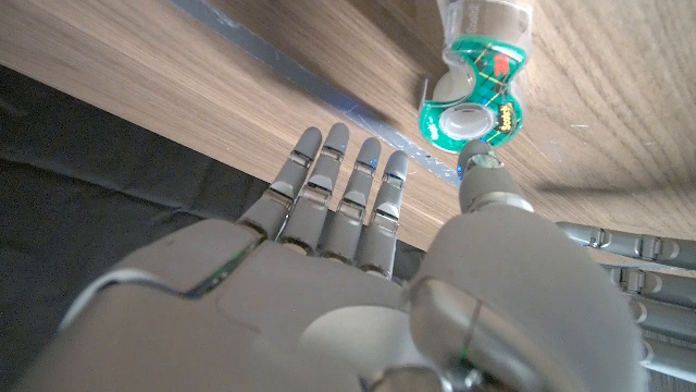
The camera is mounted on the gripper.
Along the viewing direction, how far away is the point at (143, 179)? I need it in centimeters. 36.0 cm, roughly.
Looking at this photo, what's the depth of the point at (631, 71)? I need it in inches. Approximately 4.5 in.
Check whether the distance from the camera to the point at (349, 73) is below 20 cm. Yes.
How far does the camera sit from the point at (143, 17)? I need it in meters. I'd estimate 0.160 m.
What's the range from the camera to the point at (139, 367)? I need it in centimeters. Estimated at 4.5 cm.
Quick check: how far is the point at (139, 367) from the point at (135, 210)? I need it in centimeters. approx 41.0 cm
